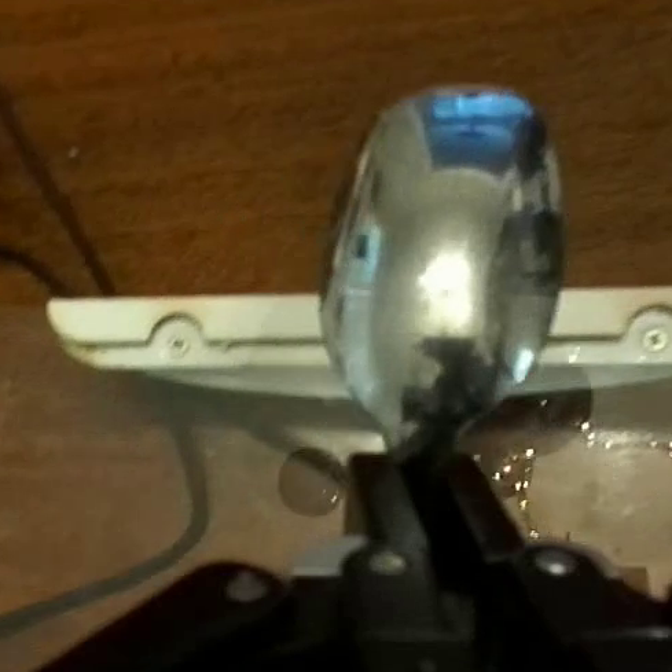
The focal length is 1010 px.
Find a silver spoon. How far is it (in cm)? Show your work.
Pixel: (445, 260)
Endpoints: (402, 451), (490, 89)
Apparent size = sqrt((490 - 402)^2 + (451 - 89)^2) = 373 px
Physical size ≈ 5.8 cm
Distance from the camera = focal length * physical size / apparent size = 1010 * 5.8 / 373 = 15.7 cm
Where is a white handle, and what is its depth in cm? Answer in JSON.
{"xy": [238, 315], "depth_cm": 26.5}
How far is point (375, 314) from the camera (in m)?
0.156
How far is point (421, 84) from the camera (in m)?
0.315
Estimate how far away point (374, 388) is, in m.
0.159
